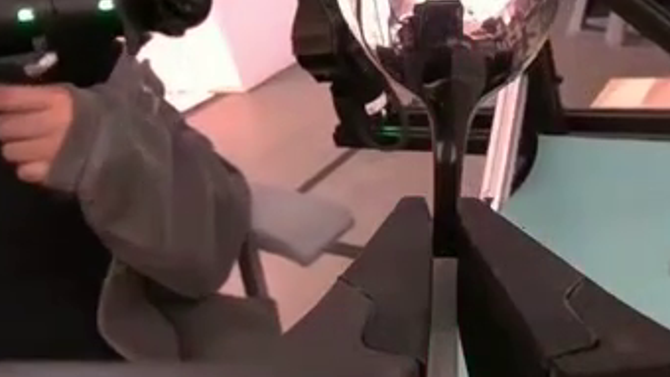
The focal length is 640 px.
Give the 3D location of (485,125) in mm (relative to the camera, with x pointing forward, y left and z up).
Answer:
(671, -161, 67)

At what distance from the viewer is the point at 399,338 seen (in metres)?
0.06

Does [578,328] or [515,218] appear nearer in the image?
[578,328]

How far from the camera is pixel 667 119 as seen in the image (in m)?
0.57

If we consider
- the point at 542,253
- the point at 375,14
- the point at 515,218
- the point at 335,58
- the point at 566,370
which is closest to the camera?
the point at 566,370

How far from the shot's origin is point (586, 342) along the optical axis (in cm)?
6.2

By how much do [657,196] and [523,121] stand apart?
13.7cm

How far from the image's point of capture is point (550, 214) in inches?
21.05

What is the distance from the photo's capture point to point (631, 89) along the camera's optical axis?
2.179ft

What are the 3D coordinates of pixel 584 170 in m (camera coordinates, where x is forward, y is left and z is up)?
(0.574, -0.230, 0.016)

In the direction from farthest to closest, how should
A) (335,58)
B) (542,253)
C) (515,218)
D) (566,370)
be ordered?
(335,58)
(515,218)
(542,253)
(566,370)

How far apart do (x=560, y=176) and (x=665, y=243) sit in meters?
0.14

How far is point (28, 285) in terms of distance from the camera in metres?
0.48

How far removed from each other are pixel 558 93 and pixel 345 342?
0.58 meters

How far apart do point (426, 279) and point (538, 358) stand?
0.054ft

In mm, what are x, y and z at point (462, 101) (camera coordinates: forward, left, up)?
(99, -20, 14)

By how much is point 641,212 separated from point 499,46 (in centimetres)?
44.9

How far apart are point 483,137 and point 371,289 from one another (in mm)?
623

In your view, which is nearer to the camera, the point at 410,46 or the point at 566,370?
the point at 566,370

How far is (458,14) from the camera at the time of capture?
0.10 meters

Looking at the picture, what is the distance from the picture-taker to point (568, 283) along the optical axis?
0.07 meters

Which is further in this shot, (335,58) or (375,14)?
(335,58)

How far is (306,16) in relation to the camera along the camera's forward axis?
661 mm
